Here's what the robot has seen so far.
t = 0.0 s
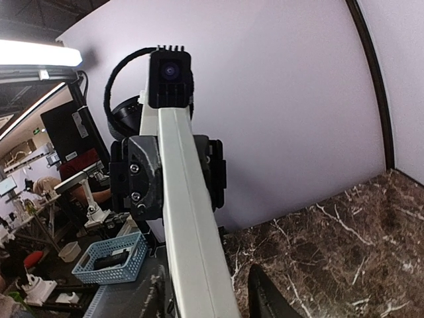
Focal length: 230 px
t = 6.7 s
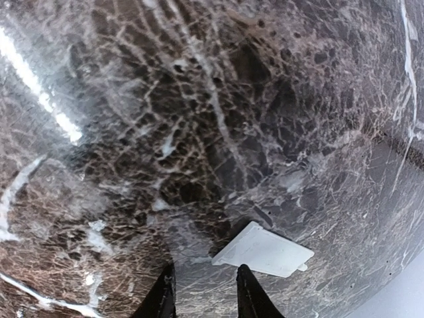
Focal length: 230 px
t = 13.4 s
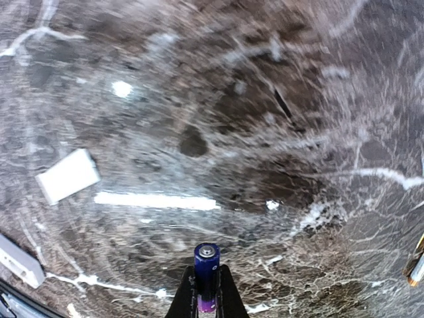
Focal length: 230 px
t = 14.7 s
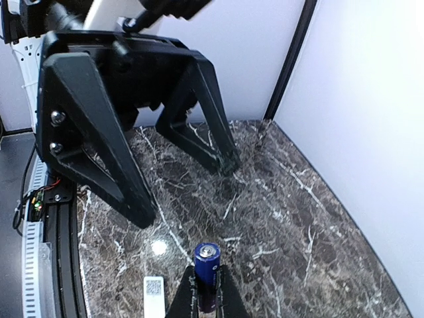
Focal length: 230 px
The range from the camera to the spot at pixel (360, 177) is 2 feet.
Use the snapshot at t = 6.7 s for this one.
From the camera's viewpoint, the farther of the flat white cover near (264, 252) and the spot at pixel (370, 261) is the spot at pixel (370, 261).
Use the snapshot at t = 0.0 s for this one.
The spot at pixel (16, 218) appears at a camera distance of 7 feet.
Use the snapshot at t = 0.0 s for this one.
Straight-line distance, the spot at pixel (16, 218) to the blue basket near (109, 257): 9 feet.
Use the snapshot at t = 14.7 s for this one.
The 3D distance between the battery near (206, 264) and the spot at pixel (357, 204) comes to 2 feet.
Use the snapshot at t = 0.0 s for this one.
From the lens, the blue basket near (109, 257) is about 3 feet away.
